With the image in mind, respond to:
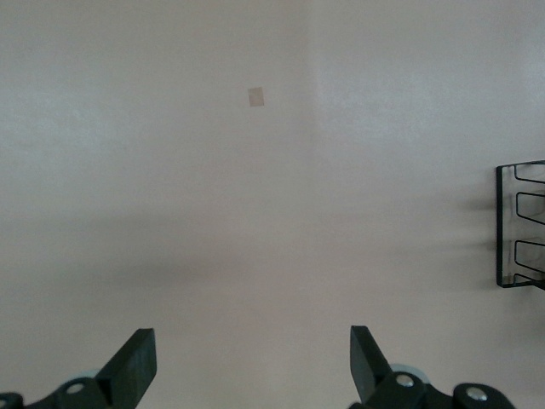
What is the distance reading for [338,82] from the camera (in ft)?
1.80

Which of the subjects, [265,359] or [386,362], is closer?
[386,362]

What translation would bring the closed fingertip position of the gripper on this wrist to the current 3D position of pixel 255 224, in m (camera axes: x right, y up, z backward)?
(-0.024, 0.034, -0.418)

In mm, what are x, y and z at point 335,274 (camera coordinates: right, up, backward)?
(111, -121, -601)

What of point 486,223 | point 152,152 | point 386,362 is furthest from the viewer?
point 486,223

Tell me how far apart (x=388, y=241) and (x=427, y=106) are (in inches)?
9.59

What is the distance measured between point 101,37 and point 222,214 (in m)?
0.35

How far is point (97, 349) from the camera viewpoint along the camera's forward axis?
0.61m

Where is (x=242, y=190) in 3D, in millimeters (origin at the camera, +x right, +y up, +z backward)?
(-57, 31, -572)

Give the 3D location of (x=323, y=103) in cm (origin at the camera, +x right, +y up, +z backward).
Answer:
(8.1, 17.6, -55.4)

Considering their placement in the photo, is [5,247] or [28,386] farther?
[28,386]

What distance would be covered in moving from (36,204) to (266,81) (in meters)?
0.45

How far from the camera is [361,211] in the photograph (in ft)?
1.92

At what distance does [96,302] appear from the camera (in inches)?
23.41

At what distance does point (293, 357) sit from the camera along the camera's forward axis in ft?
2.04

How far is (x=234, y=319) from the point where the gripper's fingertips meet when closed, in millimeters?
471

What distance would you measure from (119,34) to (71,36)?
0.249ft

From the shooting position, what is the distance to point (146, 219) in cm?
57.5

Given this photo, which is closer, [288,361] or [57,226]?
[57,226]

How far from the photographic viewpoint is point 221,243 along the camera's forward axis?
58.5 cm

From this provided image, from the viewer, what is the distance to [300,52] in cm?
54.0

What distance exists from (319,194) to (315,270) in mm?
138

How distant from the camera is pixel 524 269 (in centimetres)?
60.8

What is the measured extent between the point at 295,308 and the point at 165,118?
405mm

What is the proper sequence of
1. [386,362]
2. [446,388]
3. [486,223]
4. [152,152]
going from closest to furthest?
[386,362], [152,152], [486,223], [446,388]

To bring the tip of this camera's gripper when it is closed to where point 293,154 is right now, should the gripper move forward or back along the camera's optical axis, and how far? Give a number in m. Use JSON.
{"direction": "forward", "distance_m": 0.401}

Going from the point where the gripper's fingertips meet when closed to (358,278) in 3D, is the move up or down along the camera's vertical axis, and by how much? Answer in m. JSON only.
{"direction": "down", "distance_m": 0.066}
